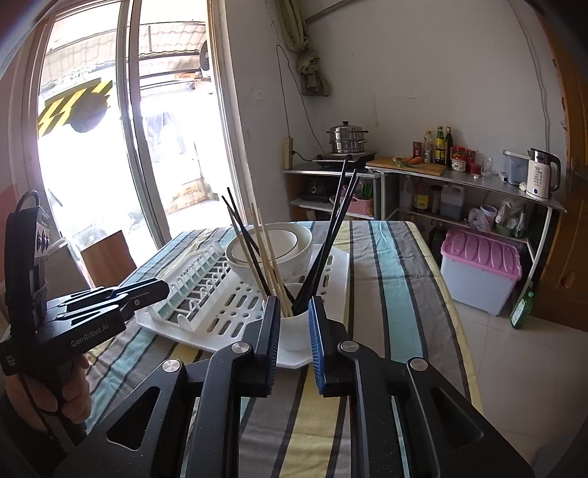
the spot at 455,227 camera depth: 48.6 inches
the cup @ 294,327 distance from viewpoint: 9.9 inches
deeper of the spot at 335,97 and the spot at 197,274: The spot at 335,97
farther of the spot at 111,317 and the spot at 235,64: The spot at 235,64
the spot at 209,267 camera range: 19.3 inches
